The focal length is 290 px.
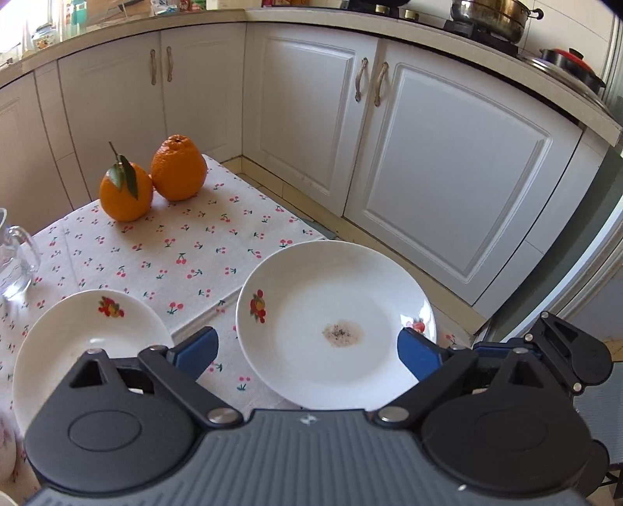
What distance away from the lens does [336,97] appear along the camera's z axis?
2.694ft

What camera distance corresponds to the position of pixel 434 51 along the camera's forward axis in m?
0.54

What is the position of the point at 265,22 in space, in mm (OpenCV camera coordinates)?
(-165, -909, 814)

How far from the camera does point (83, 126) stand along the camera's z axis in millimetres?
689

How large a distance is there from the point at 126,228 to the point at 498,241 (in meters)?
0.87

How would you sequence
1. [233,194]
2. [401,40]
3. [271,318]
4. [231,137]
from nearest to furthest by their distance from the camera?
[271,318] < [233,194] < [401,40] < [231,137]

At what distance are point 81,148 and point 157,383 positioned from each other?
3.579 ft

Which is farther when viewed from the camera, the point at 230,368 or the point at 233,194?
the point at 233,194

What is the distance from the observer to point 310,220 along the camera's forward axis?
1.23 meters

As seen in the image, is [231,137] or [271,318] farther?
[231,137]

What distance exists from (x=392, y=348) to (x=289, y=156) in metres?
1.03

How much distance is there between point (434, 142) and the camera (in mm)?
698

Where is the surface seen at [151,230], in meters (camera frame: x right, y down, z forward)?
(-0.204, -0.041, 0.338)

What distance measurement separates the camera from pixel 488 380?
0.08 metres

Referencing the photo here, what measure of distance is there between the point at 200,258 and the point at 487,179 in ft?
2.34

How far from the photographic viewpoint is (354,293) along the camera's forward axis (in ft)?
0.98

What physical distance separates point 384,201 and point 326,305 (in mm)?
731

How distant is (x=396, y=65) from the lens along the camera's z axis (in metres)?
0.64

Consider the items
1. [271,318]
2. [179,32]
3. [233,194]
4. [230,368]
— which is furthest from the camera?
[179,32]

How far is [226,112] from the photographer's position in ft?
3.69

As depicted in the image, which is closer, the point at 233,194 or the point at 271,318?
the point at 271,318

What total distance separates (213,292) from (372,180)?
0.77m

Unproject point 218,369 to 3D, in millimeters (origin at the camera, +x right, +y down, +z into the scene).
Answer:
(-79, 94, 233)
